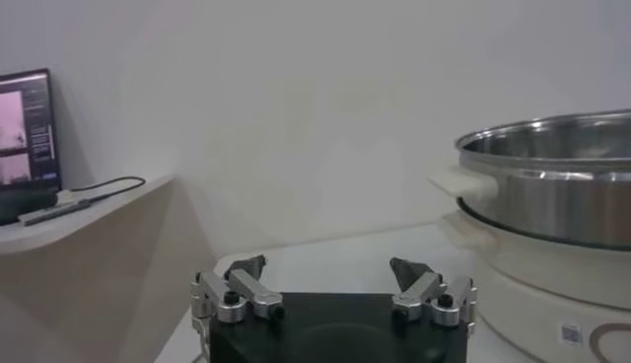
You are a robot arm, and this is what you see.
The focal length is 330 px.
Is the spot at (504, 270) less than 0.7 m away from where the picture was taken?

yes

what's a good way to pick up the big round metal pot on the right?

by its side handles, keeping it level

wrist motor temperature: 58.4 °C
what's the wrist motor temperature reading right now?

the wrist motor is at 58.4 °c.

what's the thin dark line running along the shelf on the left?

a cable

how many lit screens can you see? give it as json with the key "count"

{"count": 1}

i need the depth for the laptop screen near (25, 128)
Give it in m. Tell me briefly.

Somewhere near 0.668 m.

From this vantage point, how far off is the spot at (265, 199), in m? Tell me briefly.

About 0.699 m from the camera.

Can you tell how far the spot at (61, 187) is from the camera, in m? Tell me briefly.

The depth is 0.669 m.

